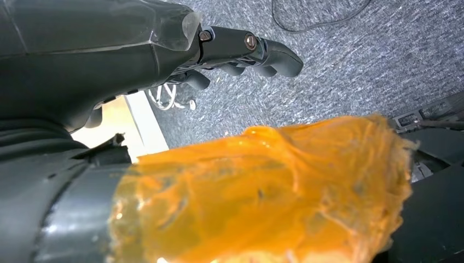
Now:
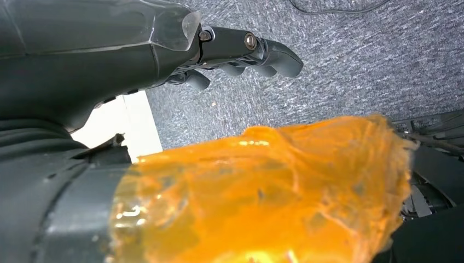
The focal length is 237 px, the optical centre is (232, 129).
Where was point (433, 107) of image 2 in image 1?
[438, 93]
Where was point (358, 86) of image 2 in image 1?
[359, 88]
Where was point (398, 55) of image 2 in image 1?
[390, 51]
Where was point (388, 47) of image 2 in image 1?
[378, 46]
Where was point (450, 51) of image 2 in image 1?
[438, 36]
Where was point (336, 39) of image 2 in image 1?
[328, 49]
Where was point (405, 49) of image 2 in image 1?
[394, 44]
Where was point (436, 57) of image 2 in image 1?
[427, 45]
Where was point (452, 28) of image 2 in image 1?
[434, 15]
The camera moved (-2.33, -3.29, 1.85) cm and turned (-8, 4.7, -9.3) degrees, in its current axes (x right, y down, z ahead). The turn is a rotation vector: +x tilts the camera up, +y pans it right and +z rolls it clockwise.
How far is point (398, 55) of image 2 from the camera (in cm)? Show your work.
In image 1: (390, 51)
Lens distortion: small
With the camera's turn undone = (390, 51) rotated by (8, -4.7, 9.3) degrees = (383, 43)
Shift in x = 383 - 398 = -15 px
Pixels from centre = 383 - 232 = 151 px
Depth = (focal length × move right - pixels from centre × move ahead) / shift = (237 × (-2.33) - 151 × 1.85) / (-15) = (-552.21 - 279.35) / (-15) = -831.56 / (-15) = 55.4 cm
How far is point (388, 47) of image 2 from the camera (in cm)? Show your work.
In image 1: (378, 46)
Lens distortion: small
With the camera's turn undone = (378, 46) rotated by (8, -4.7, 9.3) degrees = (373, 36)
Shift in x = 373 - 388 = -15 px
Pixels from centre = 373 - 232 = 141 px
Depth = (focal length × move right - pixels from centre × move ahead) / shift = (237 × (-2.33) - 141 × 1.85) / (-15) = (-552.21 - 260.85) / (-15) = -813.06 / (-15) = 54.2 cm
